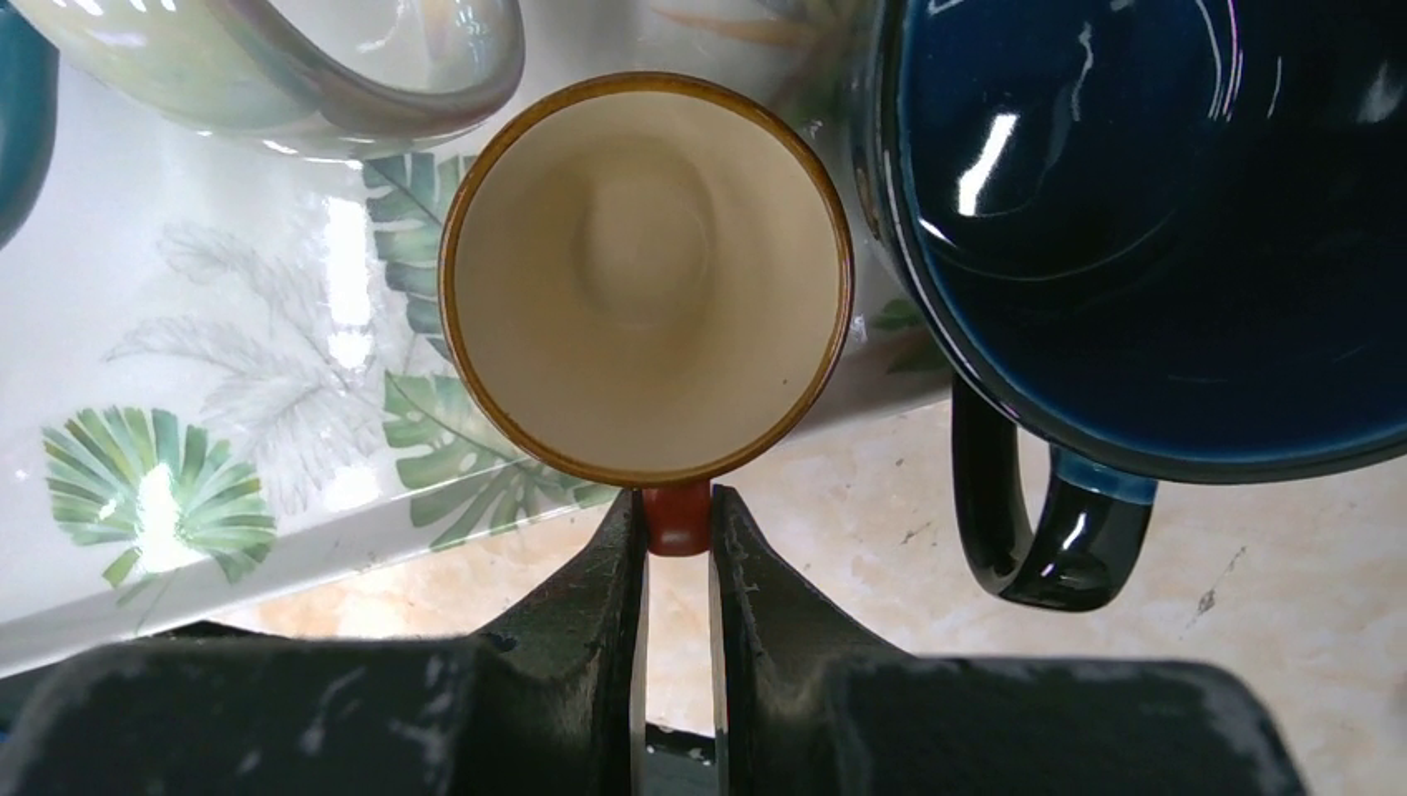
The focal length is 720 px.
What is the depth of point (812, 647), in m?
0.07
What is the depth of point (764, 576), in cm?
9.5
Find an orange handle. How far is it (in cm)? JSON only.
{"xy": [676, 504], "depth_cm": 12.9}
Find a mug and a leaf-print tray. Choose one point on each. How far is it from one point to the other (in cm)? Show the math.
Mug: pixel (647, 272), depth ≈ 12.9 cm
Leaf-print tray: pixel (251, 448), depth ≈ 19.6 cm
Difference across the image ≈ 12.0 cm
Depth difference = 19.6 − 12.9 = 6.7 cm
Total distance = √(difference across the image² + depth difference²) = √(12.0² + 6.7²) = 13.7 cm
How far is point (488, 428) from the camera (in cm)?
18.7
